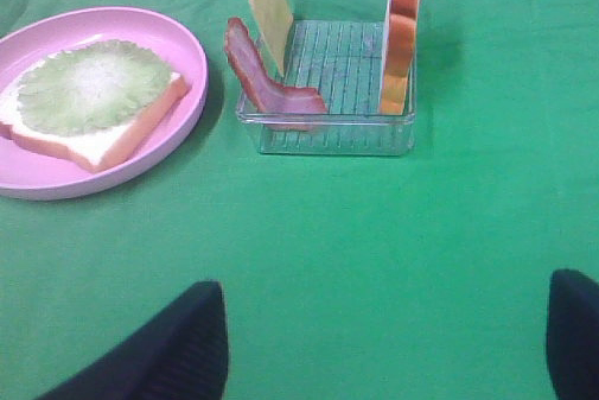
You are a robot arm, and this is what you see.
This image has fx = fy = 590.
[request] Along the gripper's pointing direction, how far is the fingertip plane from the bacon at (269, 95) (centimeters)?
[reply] 37.7 centimeters
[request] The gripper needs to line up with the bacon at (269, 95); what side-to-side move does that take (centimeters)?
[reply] 8.3 centimeters to the left
